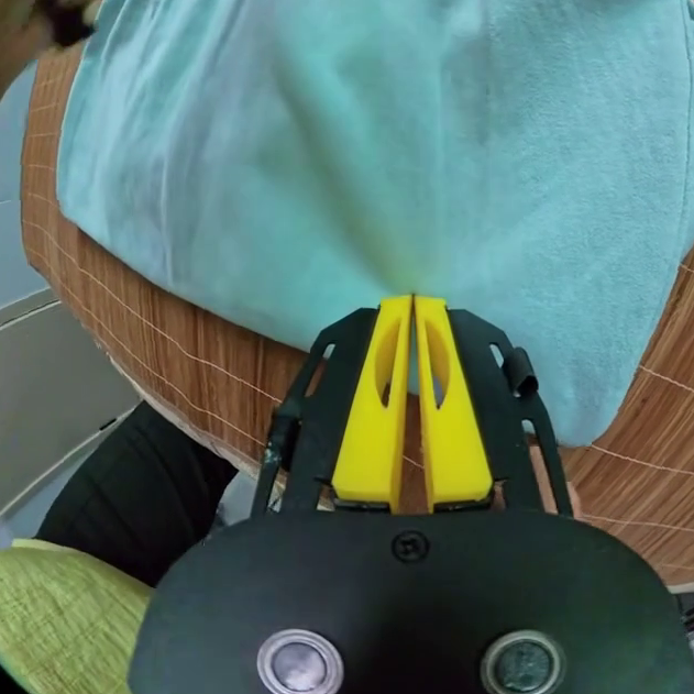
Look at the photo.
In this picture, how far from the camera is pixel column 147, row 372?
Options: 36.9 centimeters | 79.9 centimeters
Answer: 36.9 centimeters
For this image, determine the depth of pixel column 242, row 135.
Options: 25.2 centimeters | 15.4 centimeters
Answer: 15.4 centimeters
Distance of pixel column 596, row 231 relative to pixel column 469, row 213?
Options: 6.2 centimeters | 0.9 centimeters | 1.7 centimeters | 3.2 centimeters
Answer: 6.2 centimeters
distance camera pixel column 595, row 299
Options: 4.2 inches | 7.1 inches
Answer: 4.2 inches
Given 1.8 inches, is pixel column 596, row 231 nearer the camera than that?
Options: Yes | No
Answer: No
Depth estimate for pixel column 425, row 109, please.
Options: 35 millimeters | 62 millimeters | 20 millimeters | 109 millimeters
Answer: 109 millimeters
